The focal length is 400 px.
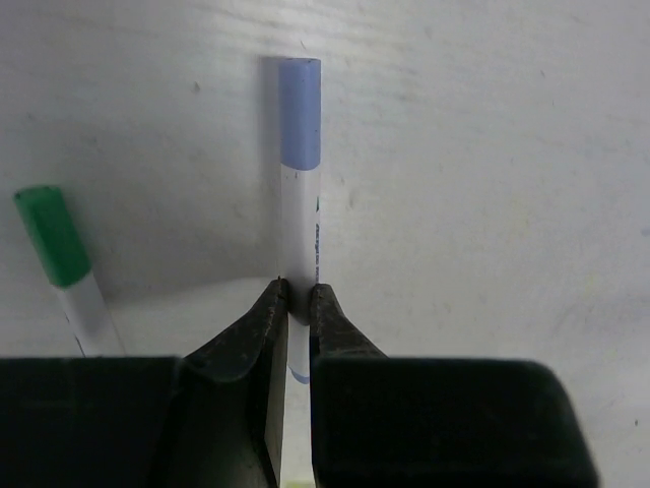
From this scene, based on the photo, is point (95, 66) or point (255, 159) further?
point (255, 159)

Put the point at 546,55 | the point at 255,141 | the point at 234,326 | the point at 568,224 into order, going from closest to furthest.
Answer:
the point at 234,326 → the point at 255,141 → the point at 546,55 → the point at 568,224

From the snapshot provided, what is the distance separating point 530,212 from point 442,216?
5.1cm

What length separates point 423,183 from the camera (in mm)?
164

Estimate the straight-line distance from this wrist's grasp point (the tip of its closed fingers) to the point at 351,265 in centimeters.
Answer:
3.1

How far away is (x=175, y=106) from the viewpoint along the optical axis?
12.1 centimetres

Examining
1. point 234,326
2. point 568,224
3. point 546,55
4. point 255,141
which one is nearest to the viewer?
point 234,326

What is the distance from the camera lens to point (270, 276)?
161 mm

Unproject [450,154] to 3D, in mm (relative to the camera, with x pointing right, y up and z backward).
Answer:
(54, 38, -162)

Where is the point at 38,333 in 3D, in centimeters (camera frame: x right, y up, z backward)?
(-9.9, -3.1, -14.0)

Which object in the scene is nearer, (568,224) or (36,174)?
(36,174)

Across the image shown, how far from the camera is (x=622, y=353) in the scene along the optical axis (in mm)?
289

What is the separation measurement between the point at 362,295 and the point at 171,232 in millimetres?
87

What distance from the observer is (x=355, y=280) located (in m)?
0.176

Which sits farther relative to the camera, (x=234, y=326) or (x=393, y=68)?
(x=393, y=68)

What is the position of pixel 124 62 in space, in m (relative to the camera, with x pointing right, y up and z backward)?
(-0.055, 0.052, -0.112)

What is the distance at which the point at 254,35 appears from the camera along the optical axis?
11.9 cm

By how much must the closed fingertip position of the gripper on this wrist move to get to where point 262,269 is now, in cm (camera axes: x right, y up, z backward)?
(-1.6, 0.8, -0.9)

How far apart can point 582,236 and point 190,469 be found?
0.234 m

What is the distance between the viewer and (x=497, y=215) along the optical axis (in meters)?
0.186

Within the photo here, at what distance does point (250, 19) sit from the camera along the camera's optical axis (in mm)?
117

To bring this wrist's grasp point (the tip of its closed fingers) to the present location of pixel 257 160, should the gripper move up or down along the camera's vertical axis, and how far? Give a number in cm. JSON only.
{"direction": "up", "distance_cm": 4.7}

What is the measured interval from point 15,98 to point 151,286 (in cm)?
7.0

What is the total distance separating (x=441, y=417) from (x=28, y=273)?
144 mm

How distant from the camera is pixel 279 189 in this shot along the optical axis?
145mm

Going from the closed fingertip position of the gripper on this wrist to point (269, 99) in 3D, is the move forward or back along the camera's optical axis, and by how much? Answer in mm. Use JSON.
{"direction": "back", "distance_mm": 20}
